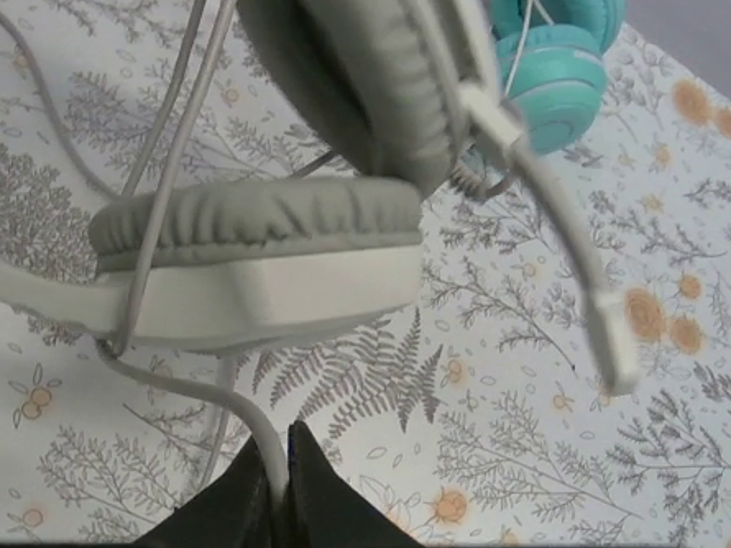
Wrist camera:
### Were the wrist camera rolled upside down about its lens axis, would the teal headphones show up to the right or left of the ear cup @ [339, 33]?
left

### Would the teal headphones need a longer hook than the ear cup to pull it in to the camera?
yes

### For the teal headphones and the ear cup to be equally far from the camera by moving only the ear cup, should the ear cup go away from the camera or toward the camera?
away from the camera

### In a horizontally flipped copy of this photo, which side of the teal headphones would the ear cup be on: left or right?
right

